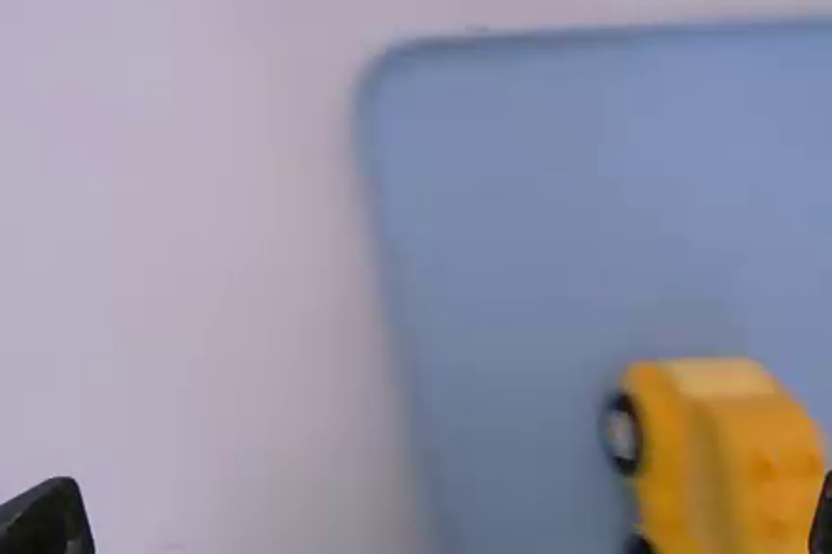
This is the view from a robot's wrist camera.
**If this photo were rotated 360 degrees, which side would the blue tray located at (568, 210) be on, left or right?**
Right.

**Suppose a robot must pull the yellow taxi located at (727, 511), not push it, so it lines up with the image centre. Which side of the yellow taxi located at (727, 511) should the gripper hold, right or left?**
Left.

